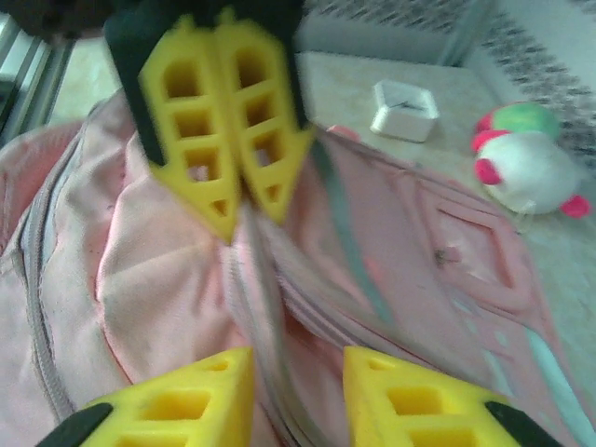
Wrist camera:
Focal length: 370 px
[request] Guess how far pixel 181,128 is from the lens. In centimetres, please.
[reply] approx. 11.1cm
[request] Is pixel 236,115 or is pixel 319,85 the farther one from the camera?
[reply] pixel 319,85
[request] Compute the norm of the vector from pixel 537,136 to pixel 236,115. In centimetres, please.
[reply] approx. 50.6cm
